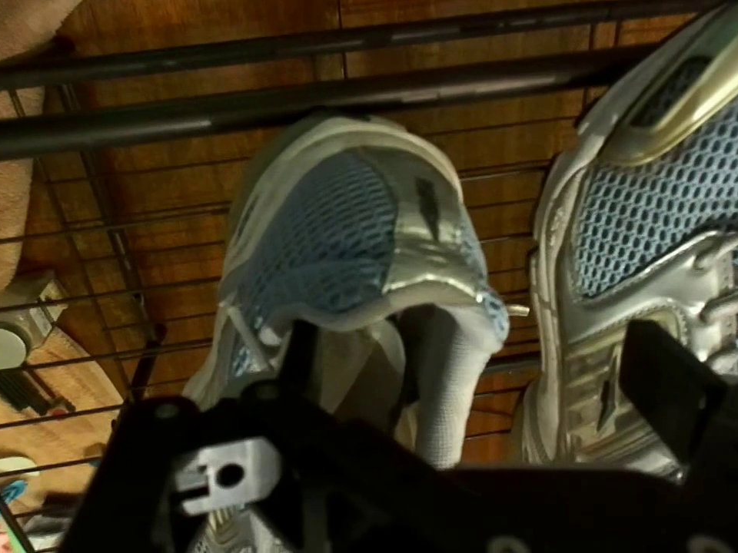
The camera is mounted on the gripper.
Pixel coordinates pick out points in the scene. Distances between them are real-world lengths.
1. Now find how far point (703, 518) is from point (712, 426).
~29mm
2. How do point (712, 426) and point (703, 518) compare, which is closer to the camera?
point (703, 518)
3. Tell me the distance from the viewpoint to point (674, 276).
~192mm
